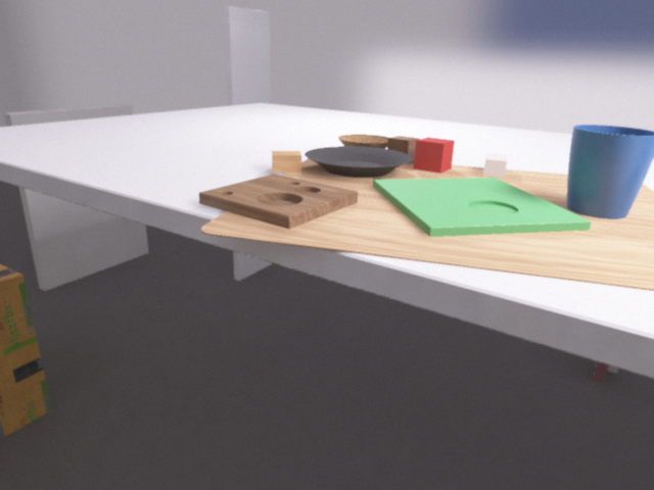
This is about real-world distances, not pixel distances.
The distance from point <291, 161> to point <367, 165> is 108 mm.
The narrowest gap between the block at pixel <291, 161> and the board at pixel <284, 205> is 57 mm.
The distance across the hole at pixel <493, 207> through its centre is 47 mm.
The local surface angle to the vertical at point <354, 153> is 61°.
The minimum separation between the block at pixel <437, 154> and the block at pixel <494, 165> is 43 mm.
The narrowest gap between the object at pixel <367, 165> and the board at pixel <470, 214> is 19 mm.
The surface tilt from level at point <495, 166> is 90°.
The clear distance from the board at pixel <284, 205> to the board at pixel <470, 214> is 35 mm.
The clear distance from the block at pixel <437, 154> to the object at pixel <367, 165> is 9 mm.
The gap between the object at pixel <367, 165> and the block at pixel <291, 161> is 5 mm.
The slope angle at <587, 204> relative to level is 80°.
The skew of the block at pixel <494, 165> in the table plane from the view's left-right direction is 71°.
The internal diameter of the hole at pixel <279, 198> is 46 mm.
